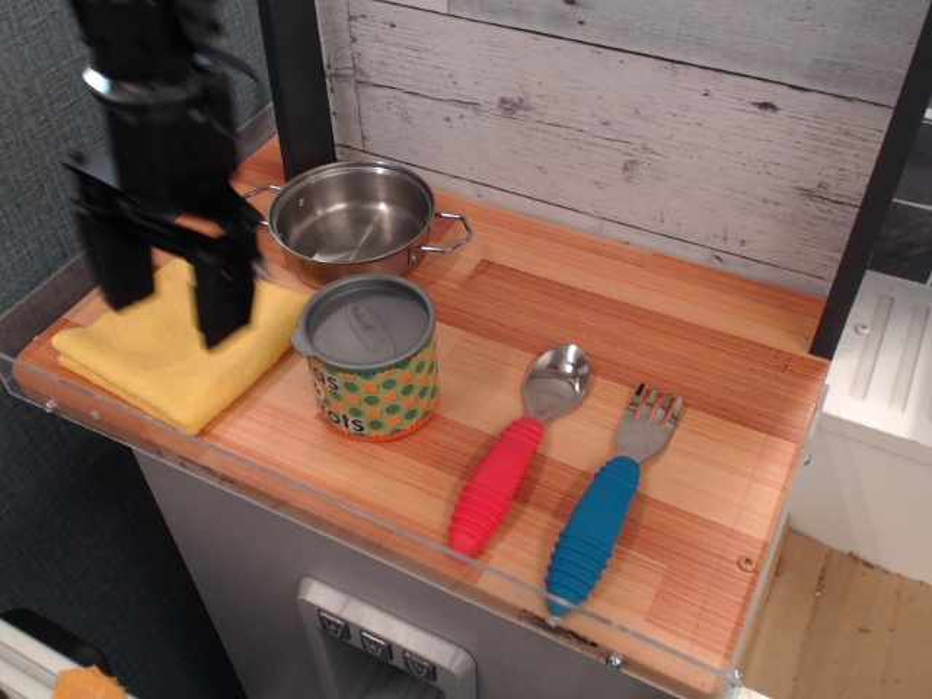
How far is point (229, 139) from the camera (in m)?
0.372
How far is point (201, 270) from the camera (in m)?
0.356
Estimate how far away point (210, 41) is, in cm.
34.5
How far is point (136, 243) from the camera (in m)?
0.400
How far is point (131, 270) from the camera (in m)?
0.403
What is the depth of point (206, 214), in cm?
34.8
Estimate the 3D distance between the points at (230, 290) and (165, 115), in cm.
7.2
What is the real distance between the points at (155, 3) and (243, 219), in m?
0.081
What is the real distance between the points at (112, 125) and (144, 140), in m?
0.016
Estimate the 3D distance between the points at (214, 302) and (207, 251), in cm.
2.3
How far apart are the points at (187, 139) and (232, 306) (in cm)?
7.3
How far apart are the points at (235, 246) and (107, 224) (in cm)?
6.5
